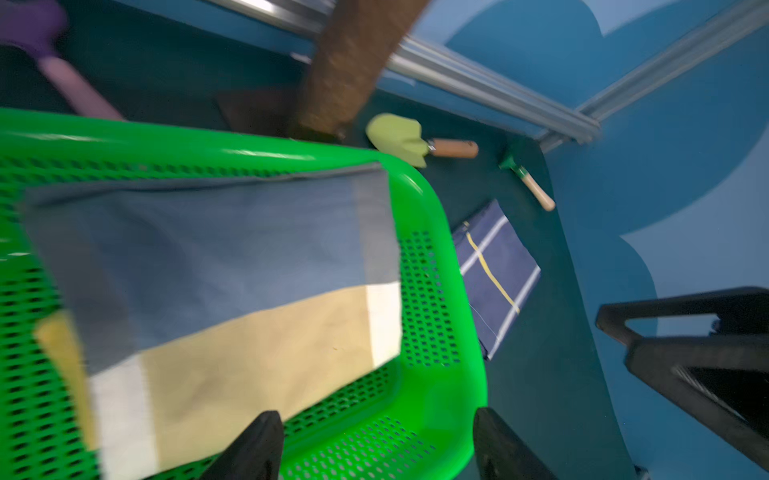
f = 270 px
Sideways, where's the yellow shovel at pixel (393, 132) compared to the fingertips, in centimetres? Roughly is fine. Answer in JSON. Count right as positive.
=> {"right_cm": 2}
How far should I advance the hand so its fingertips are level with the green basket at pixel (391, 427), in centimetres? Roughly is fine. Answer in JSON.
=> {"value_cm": 9}
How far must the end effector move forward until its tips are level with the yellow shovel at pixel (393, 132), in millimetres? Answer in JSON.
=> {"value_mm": 341}
